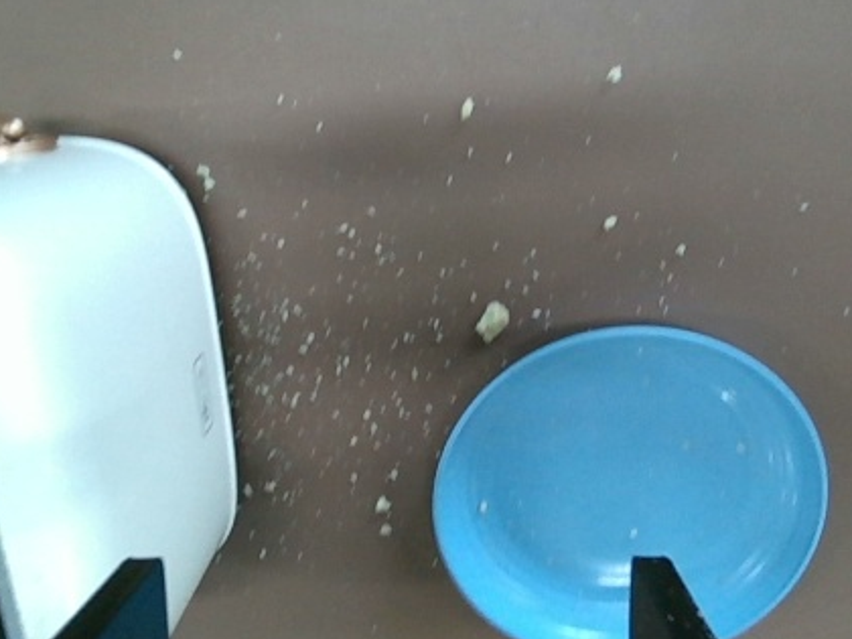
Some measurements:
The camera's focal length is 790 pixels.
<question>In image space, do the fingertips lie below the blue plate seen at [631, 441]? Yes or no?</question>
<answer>Yes.</answer>
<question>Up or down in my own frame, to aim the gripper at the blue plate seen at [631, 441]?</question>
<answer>down</answer>
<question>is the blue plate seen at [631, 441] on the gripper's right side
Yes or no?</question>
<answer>Yes.</answer>
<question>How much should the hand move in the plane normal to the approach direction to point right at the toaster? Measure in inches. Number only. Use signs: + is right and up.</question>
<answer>-4.9, 0.4</answer>
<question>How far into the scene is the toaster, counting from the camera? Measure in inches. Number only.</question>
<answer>9.5</answer>
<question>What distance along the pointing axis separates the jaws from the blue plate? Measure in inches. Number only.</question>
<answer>9.4</answer>
